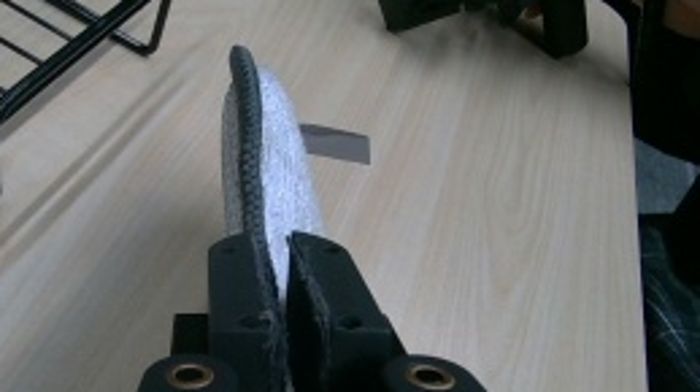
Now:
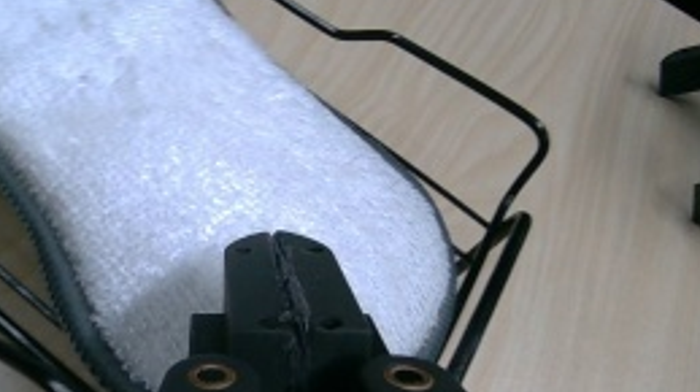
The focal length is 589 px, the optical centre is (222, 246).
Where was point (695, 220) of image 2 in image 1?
[388, 28]
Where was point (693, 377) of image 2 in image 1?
[361, 117]
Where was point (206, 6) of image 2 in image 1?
out of view
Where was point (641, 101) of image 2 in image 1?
out of view
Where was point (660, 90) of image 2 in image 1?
out of view
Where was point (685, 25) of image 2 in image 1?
out of view
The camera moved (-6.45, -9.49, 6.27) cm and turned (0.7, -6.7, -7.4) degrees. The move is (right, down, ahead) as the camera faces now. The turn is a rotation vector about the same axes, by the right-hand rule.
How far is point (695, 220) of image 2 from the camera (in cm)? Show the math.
In image 1: (388, 28)
Lens distortion: small
Without the rotation = (388, 28) rotated by (-0.7, 6.7, 7.4) degrees = (492, 55)
Shift in x = 492 - 695 = -203 px
Pixels from centre = 492 - 222 = 270 px
Depth = (focal length * move right - pixels from centre * move ahead) / shift = (589 * (-6.45) - 270 * 6.27) / (-203) = (-3799.05 - 1692.9) / (-203) = -5491.95 / (-203) = 27.1 cm
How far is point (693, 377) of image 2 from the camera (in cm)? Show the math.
In image 1: (361, 117)
Lens distortion: small
Without the rotation = (361, 117) rotated by (-0.7, 6.7, 7.4) degrees = (451, 144)
Shift in x = 451 - 693 = -242 px
Pixels from centre = 451 - 222 = 229 px
Depth = (focal length * move right - pixels from centre * move ahead) / shift = (589 * (-6.45) - 229 * 6.27) / (-242) = (-3799.05 - 1435.83) / (-242) = -5234.88 / (-242) = 21.6 cm
